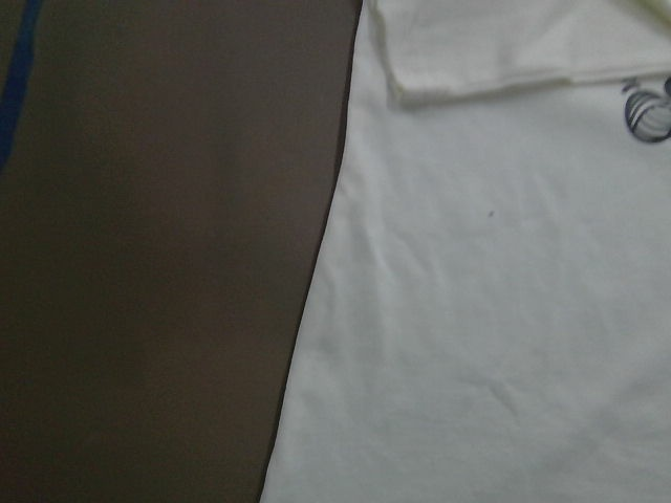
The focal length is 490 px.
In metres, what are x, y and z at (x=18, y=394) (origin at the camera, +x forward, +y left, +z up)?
(0.215, 0.141, -0.062)

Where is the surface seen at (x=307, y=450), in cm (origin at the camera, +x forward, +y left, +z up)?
(22.7, 1.3, -9.1)

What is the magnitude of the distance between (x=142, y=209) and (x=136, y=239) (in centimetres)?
1.4

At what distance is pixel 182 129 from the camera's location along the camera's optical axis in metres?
0.23

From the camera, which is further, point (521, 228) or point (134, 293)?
point (521, 228)

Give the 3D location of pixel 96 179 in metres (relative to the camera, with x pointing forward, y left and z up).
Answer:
(0.225, 0.110, 0.034)

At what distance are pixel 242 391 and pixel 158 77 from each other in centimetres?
15.3

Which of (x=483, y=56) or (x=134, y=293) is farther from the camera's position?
(x=483, y=56)

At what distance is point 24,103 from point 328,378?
190mm

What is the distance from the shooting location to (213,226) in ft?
0.76

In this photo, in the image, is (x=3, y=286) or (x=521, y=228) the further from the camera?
(x=521, y=228)

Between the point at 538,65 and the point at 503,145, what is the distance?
4.8 cm

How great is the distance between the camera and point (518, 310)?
24.4 centimetres

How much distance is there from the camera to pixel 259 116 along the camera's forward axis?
23.6cm

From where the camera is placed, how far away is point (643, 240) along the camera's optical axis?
251 mm

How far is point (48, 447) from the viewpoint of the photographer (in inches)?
8.46

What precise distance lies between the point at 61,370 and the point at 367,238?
0.15 metres

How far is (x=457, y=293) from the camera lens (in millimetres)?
242

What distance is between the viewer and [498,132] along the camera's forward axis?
24.9 centimetres

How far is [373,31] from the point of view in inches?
9.63
